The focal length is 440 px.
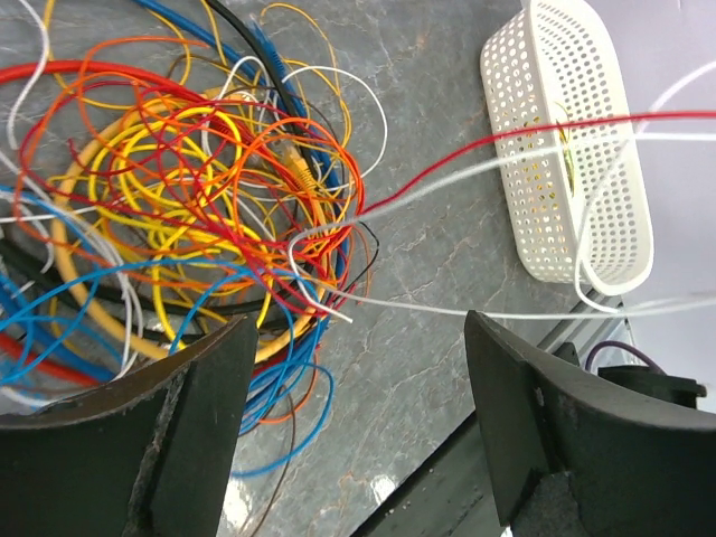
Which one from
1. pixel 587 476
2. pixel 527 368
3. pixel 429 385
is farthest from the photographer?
pixel 429 385

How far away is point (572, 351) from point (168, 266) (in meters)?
0.501

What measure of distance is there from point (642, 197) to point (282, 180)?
0.518m

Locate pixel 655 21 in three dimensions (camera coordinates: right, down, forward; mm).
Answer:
(378, -323, 564)

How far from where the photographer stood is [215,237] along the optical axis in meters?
0.247

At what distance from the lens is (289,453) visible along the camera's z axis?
0.295 m

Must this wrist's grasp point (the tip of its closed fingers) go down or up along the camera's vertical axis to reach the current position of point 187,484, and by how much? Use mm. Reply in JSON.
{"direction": "down", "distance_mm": 27}

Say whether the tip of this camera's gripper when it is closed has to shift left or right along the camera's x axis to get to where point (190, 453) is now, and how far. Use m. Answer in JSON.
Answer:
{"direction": "left", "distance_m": 0.035}

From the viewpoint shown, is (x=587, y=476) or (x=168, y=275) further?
(x=168, y=275)

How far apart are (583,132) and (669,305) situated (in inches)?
11.74

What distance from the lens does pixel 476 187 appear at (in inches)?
19.15

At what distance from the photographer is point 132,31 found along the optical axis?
268 mm

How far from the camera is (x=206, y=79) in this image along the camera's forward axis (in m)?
0.294

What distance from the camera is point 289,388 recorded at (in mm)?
298

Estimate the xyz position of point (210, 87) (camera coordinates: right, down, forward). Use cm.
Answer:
(-10.4, -12.4, 29.5)

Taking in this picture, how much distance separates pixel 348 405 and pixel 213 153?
0.207 m

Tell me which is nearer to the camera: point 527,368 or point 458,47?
point 527,368

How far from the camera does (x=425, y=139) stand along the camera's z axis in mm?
440

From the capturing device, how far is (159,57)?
0.276 metres

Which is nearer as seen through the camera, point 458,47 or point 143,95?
point 143,95

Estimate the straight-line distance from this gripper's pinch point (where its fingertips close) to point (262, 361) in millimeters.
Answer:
145

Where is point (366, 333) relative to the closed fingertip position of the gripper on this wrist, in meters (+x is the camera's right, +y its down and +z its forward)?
(0.003, 0.033, 0.209)

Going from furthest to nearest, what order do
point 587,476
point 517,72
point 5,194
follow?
point 517,72
point 5,194
point 587,476

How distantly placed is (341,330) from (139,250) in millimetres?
158

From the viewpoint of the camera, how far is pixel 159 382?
0.088 meters

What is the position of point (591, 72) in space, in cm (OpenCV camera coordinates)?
(31.6, -27.5, 60.4)

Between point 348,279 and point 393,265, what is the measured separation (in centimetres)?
5.3
